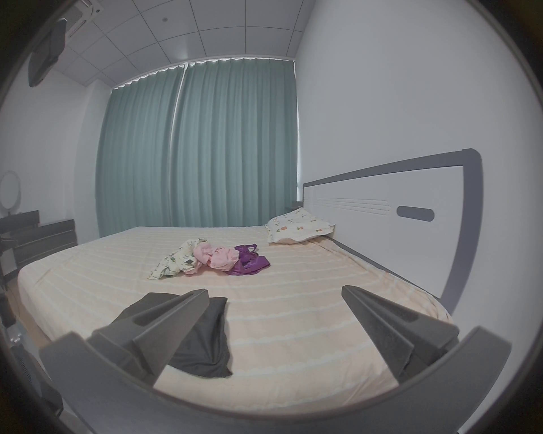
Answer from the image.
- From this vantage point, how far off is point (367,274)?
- 53 centimeters
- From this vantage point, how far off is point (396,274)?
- 43 centimeters
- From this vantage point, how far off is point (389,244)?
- 49 centimeters
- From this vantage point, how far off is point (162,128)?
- 155 centimeters
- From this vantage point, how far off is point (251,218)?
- 190 centimeters
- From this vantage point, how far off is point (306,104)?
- 141 centimeters
